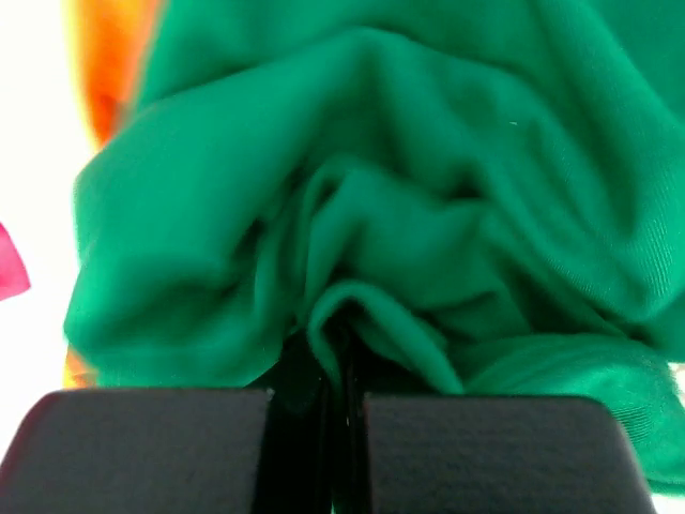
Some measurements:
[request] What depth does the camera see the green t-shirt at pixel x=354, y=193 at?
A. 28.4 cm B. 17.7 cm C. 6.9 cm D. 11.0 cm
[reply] D
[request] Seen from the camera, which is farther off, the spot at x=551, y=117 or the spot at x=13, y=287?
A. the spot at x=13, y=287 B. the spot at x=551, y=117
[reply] A
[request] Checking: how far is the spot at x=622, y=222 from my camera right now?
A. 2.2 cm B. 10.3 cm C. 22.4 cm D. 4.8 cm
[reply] B
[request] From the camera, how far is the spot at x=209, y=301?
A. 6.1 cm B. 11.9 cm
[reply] B
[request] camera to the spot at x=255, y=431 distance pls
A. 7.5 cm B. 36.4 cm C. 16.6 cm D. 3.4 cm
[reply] D
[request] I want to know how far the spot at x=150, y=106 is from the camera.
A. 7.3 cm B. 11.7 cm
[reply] B
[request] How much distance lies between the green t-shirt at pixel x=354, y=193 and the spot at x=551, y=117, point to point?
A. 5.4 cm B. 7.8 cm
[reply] A
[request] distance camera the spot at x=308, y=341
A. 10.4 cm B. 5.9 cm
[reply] A
